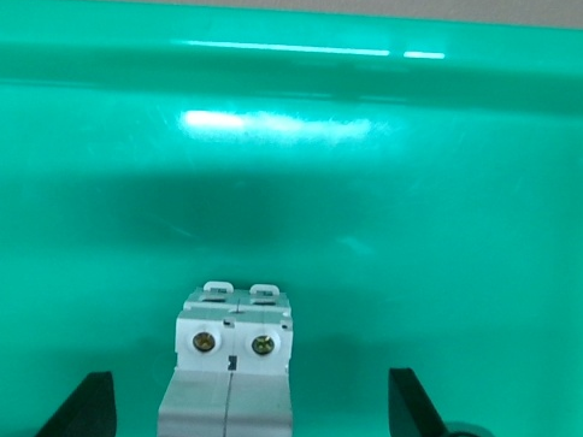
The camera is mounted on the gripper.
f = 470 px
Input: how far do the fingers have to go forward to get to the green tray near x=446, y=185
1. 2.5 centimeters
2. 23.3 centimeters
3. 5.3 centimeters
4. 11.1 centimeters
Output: 1
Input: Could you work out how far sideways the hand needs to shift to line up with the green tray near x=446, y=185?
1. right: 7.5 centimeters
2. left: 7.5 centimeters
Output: 1
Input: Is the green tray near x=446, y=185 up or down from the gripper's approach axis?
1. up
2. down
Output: 1
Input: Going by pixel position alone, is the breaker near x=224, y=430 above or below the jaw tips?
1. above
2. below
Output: 2
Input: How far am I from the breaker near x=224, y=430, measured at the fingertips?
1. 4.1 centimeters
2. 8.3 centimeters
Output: 1
